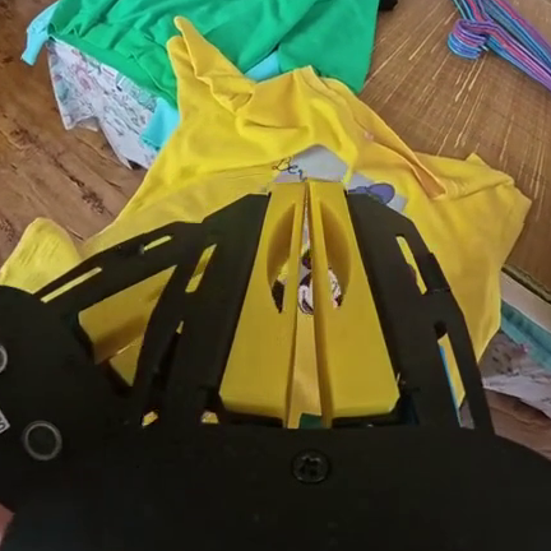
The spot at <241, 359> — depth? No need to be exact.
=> 7 centimeters.
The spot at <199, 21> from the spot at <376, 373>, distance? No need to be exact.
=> 83 centimeters.
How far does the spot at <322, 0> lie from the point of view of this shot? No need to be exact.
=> 64 centimeters.
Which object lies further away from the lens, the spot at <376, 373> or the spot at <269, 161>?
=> The spot at <269, 161>.
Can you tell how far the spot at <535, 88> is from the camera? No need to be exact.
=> 66 centimeters.
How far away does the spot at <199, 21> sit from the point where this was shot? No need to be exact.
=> 64 centimeters.
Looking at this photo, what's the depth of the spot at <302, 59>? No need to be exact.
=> 60 centimeters.
